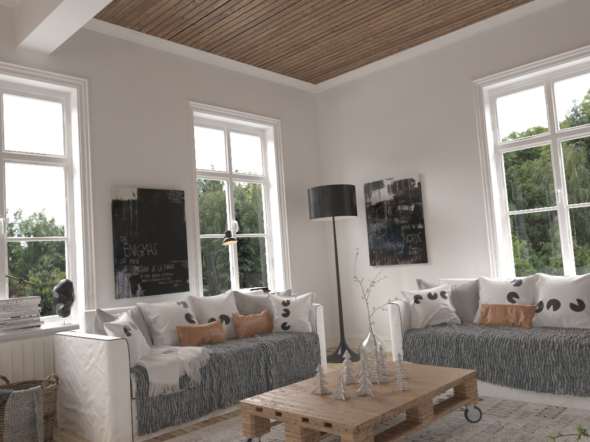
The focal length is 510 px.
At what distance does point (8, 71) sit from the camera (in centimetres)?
372

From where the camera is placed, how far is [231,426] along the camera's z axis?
324 cm

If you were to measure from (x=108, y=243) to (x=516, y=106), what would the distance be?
381 cm

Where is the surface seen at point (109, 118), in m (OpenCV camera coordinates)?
(-1.53, -0.85, 4.22)

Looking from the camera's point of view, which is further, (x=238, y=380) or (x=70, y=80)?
(x=70, y=80)

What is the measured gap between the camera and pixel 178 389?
3.24m

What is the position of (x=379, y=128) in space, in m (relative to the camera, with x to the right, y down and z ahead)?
(0.91, -1.01, 5.53)

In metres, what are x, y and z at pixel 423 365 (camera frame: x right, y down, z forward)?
(0.82, 0.92, 3.26)

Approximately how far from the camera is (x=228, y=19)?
4319 mm

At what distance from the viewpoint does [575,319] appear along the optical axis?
3463mm

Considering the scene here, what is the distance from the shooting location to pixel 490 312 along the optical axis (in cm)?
382

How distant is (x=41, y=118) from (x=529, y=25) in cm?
417

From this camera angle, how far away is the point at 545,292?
145 inches

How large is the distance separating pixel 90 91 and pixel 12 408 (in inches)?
95.4

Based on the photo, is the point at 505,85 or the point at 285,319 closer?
the point at 285,319

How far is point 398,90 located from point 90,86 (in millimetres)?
3024

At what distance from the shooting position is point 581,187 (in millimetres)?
4347

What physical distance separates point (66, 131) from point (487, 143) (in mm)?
3679

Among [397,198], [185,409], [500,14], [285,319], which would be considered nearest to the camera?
[185,409]

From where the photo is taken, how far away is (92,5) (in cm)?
323

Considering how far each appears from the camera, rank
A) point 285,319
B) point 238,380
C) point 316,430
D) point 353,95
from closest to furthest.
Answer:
point 316,430 → point 238,380 → point 285,319 → point 353,95

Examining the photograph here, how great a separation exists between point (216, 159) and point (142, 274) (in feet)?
5.09

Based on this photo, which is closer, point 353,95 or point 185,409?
point 185,409
